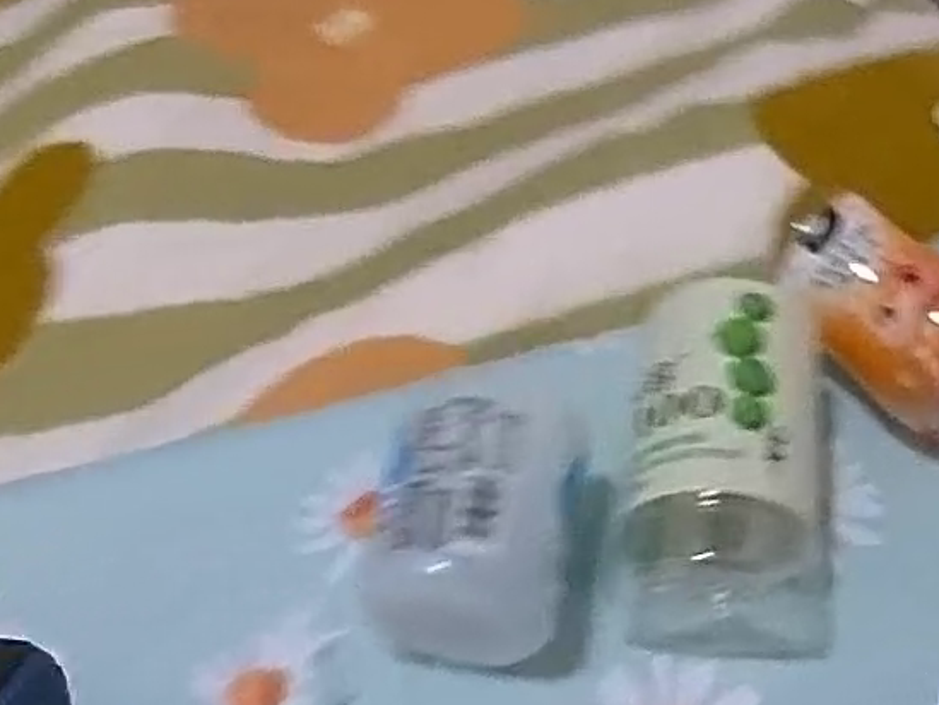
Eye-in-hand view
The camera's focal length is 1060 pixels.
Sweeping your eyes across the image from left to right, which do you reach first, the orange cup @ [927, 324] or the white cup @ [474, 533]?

the white cup

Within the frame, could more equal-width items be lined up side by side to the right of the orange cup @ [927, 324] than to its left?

no

